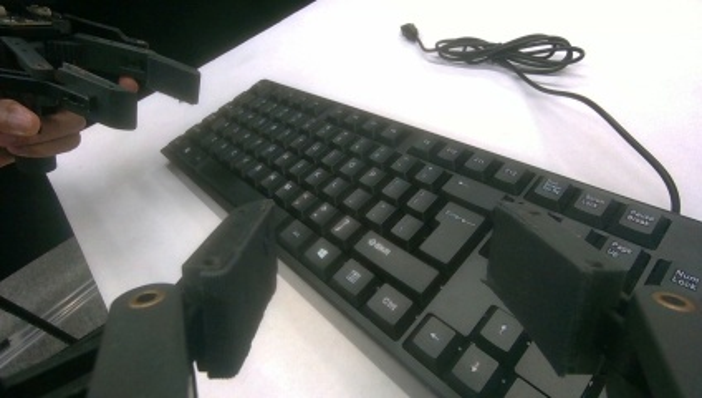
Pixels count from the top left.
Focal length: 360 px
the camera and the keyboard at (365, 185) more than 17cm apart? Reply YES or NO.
YES
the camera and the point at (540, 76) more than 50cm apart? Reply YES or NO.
NO
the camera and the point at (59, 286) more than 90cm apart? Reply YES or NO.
YES
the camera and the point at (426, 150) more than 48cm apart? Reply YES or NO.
NO
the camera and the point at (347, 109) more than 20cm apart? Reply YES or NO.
YES
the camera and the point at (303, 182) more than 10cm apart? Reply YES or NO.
YES
